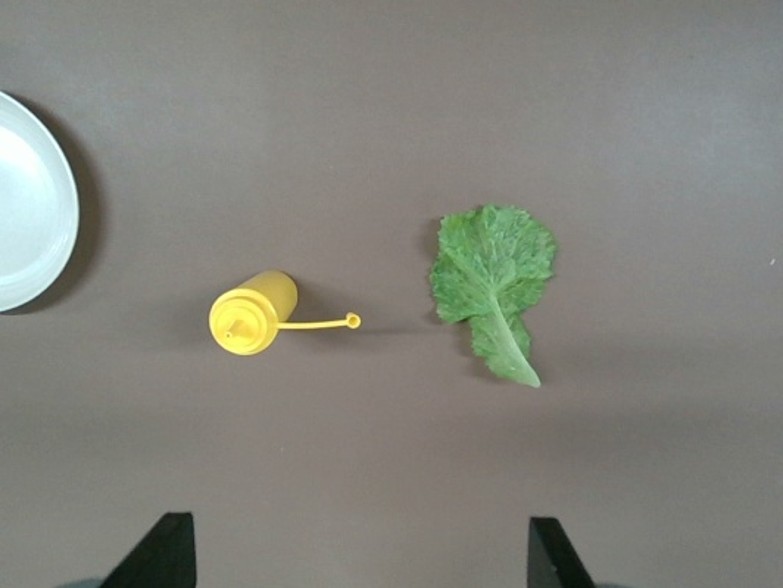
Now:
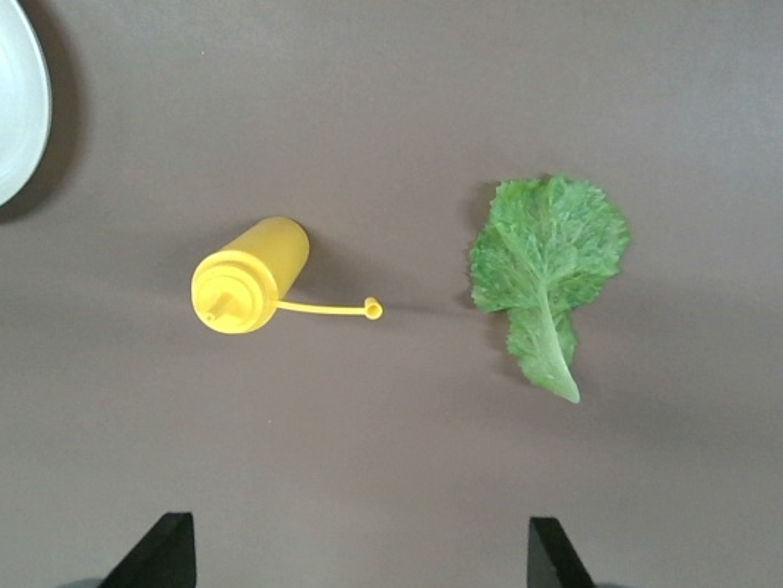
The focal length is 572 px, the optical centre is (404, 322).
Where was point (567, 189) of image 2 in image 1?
[497, 214]
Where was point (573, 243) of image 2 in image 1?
[511, 256]
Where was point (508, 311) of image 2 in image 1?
[469, 320]
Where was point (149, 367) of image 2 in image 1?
[173, 415]
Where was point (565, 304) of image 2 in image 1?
[515, 307]
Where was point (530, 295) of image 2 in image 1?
[484, 303]
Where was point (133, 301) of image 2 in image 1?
[155, 359]
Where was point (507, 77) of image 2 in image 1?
[435, 135]
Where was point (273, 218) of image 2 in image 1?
[265, 271]
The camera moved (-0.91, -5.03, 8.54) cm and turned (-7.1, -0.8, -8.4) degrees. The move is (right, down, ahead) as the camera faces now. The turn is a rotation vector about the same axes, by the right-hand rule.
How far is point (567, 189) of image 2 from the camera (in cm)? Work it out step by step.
In image 1: (497, 214)
Lens distortion: small
With the camera's turn undone = (497, 214) rotated by (7.1, 0.8, 8.4) degrees = (529, 154)
Shift in x = 529 - 567 = -38 px
Pixels from centre = 529 - 404 = 125 px
Depth = (focal length × move right - pixels from centre × move ahead) / shift = (572 × (-0.91) - 125 × 8.54) / (-38) = (-520.52 - 1067.5) / (-38) = -1588.02 / (-38) = 41.8 cm
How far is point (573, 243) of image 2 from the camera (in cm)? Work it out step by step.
In image 1: (511, 256)
Lens distortion: small
With the camera's turn undone = (511, 256) rotated by (7.1, 0.8, 8.4) degrees = (536, 200)
Shift in y = 200 - 243 = -43 px
Pixels from centre = 200 - 322 = -122 px
Depth = (focal length × move down - pixels from centre × move ahead) / shift = (572 × (-5.03) - (-122) × 8.54) / (-43) = (-2877.16 - (-1041.88)) / (-43) = -1835.28 / (-43) = 42.7 cm
